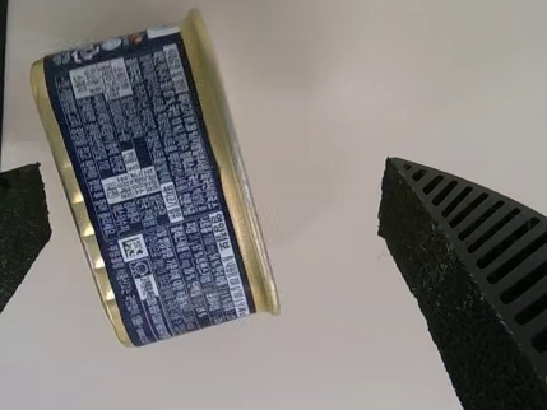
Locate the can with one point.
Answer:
[148, 189]

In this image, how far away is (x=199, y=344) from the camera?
0.713ft

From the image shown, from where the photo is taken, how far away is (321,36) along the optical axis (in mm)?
202

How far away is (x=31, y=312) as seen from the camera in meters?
0.20

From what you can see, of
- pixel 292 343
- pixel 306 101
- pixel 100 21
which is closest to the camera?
pixel 100 21

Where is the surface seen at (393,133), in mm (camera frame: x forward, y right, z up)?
(217, 51, 31)

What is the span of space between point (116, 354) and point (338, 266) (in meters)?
0.10

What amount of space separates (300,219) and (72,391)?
12.1 centimetres

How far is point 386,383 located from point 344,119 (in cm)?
12.8

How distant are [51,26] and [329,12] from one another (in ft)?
0.36

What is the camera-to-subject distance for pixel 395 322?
239 millimetres

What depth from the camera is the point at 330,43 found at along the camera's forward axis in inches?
7.99

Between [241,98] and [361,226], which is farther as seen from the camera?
[361,226]

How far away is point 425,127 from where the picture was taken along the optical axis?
220 mm

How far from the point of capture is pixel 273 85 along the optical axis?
20.2 centimetres

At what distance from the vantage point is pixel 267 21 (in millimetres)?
197

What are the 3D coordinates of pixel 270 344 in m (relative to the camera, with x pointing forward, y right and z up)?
(0.226, -0.001, -0.062)

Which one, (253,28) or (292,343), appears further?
(292,343)
